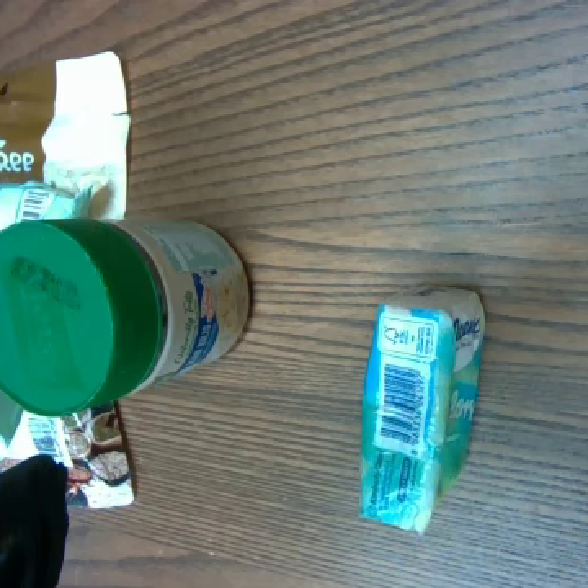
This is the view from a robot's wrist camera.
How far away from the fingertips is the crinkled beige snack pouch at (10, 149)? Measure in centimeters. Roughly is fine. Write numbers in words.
twenty-six centimetres

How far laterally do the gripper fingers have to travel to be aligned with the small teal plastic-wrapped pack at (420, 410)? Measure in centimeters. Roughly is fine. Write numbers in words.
right by two centimetres

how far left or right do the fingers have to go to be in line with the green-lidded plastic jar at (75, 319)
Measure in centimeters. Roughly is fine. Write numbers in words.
left by nine centimetres

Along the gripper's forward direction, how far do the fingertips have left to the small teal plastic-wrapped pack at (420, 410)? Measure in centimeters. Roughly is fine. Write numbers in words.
six centimetres

